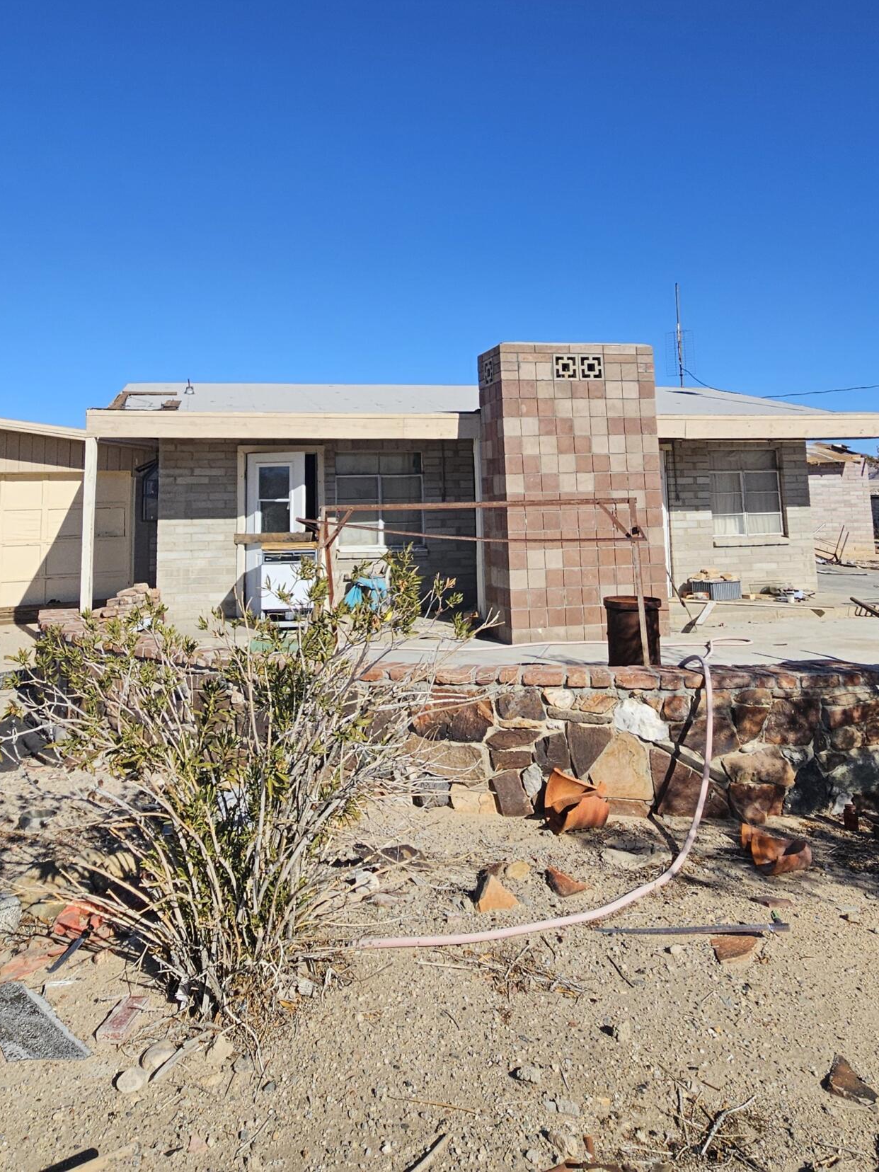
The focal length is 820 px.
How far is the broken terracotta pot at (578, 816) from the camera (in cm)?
414.8
